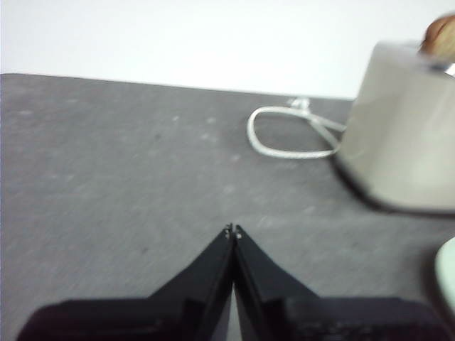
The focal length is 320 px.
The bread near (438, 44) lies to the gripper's right.
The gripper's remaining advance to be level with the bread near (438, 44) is 316 millimetres.
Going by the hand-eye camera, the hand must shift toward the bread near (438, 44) up.
